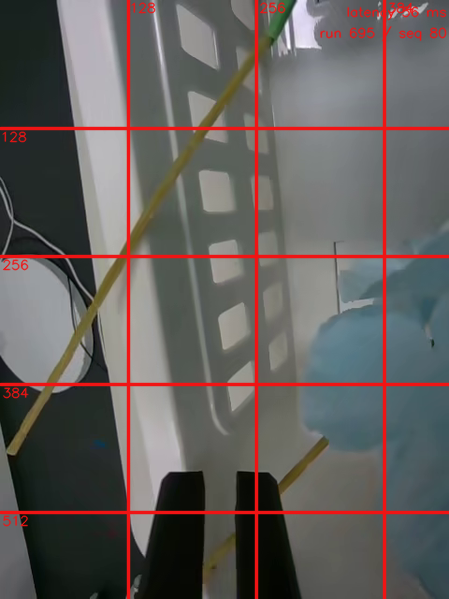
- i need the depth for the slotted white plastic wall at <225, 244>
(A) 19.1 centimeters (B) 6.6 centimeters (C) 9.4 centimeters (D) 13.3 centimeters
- (D) 13.3 centimeters
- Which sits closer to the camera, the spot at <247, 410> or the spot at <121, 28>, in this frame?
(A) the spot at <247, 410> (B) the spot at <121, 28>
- (B) the spot at <121, 28>
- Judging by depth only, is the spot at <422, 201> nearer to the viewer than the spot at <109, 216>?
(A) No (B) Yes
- (A) No
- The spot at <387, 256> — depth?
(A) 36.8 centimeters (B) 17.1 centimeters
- (B) 17.1 centimeters
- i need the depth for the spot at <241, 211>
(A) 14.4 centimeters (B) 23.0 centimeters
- (A) 14.4 centimeters
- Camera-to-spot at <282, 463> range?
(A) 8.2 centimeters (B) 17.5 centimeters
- (B) 17.5 centimeters
